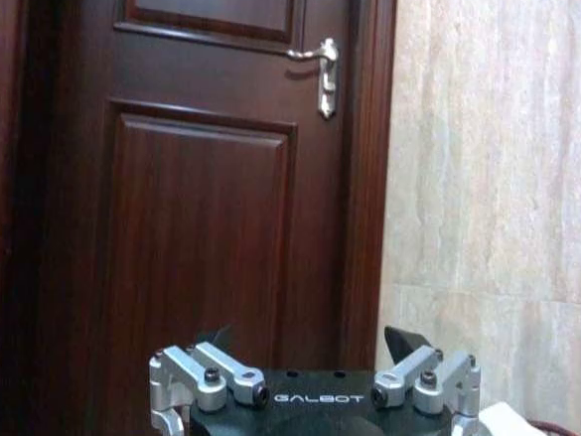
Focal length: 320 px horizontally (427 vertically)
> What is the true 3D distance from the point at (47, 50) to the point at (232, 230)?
~47.6 cm.
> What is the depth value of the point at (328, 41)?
~77.9 cm.
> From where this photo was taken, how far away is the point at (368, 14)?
~68.9 cm.
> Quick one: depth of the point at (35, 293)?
~68.3 cm.
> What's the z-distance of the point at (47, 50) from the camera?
~68.1 cm.
